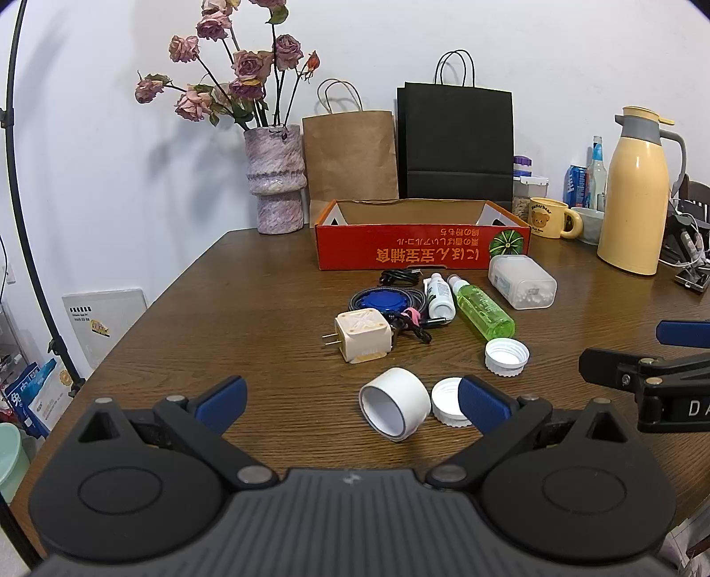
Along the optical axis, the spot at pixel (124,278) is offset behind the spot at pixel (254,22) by 28.7 cm.
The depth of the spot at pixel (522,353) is 26.6 cm.
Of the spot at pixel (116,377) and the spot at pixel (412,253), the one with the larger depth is the spot at pixel (412,253).
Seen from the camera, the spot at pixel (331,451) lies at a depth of 20.7 cm.
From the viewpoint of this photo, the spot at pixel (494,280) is 41.1 cm away.
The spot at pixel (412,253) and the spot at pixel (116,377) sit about 41.7 cm from each other.
